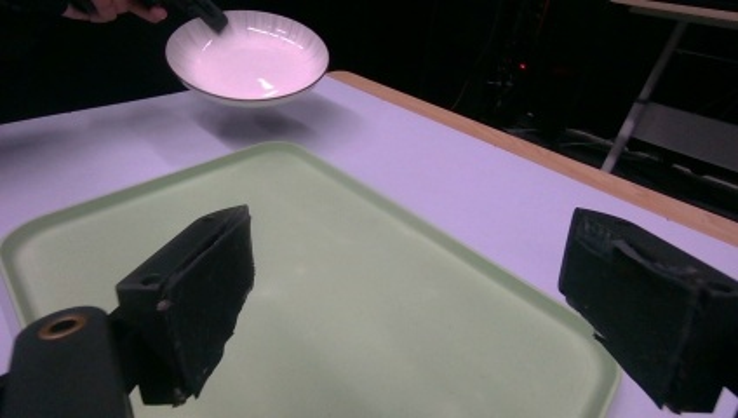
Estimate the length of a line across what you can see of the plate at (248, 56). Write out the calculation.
True size ≈ 18.3 cm
Edges: (166, 55), (328, 55)
Size in pixels = 328 − 166 = 162 px
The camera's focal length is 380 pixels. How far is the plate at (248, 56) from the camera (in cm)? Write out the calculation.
Depth = focal length × true size / size in pixels = 380 × 18.3 / 162 = 42.9 cm
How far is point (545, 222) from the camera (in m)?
0.37
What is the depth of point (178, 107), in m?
0.52
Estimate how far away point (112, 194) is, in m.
0.33
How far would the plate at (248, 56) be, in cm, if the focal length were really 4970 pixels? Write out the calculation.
Depth = focal length × true size / size in pixels = 4970 × 18.3 / 162 = 561.4 cm
